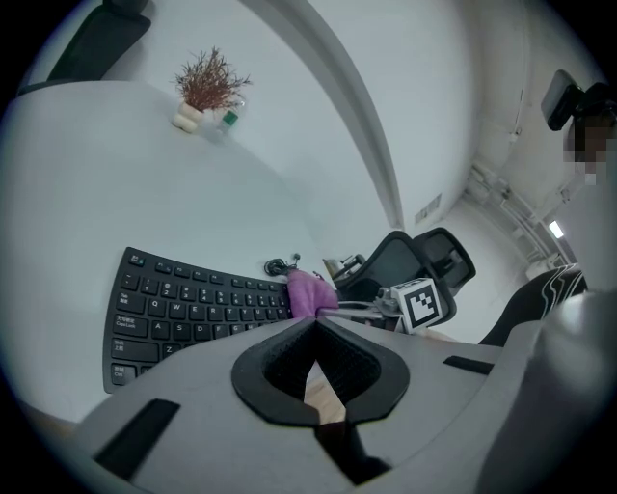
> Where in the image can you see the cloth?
(307, 293)
